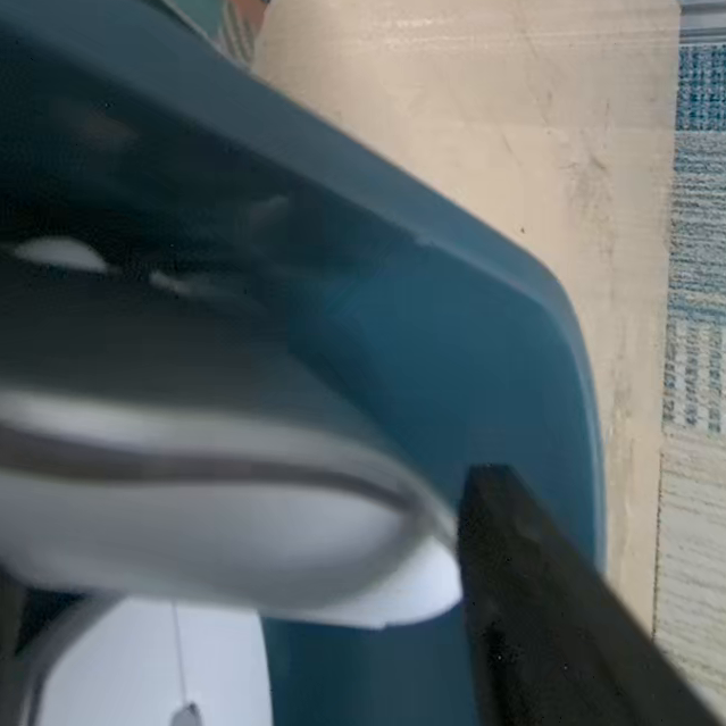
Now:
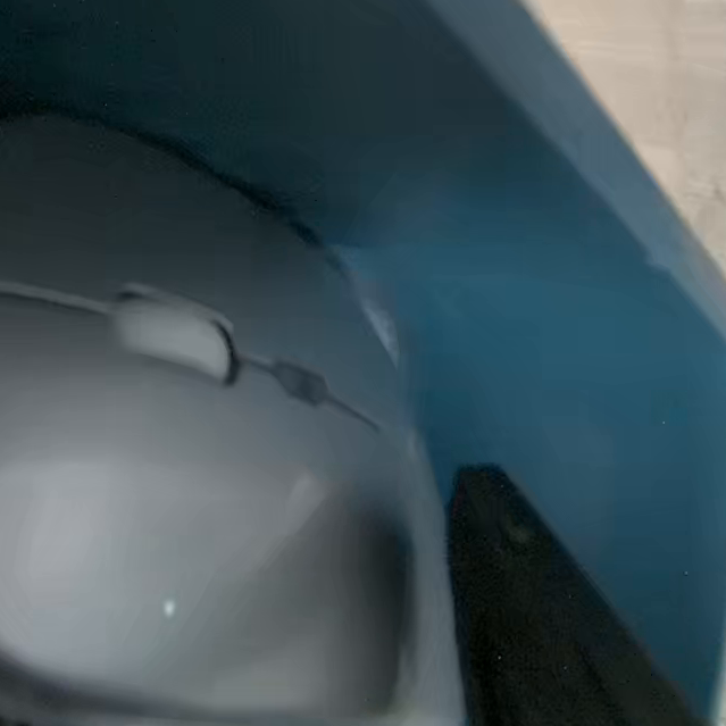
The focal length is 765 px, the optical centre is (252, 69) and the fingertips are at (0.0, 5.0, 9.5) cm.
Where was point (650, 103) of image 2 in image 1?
[512, 88]
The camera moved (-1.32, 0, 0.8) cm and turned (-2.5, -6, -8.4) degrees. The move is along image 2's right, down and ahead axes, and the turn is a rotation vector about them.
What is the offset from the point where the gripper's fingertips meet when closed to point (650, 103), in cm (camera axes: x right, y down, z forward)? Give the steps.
Match in image 1: (512, 88)
Lens distortion: small
With the camera's turn undone = (512, 88) rotated by (2.5, 6, 8.4) degrees = (601, 100)
Shift in x = 601 - 650 = -49 px
Pixels from centre = 601 - 252 = 349 px
Depth = (focal length * move right - pixels from centre * move ahead) / shift = (765 * (-1.32) - 349 * 0.8) / (-49) = (-1009.8 - 279.2) / (-49) = -1289 / (-49) = 26.3 cm
Right of the camera = (x - centre x) * depth / focal length = (650 - 252) * 26.3 / 765 = 13.7 cm
Down from the camera = (y - centre y) * depth / focal length = (103 - 69) * 26.3 / 765 = 1.2 cm
Offset = (right, down, depth) - fingertips = (13.7, 1.2, 26.3) - (0.0, 5.0, 9.5) = (13.7, -3.8, 16.8) cm
Would the fingertips close on that exact spot? no
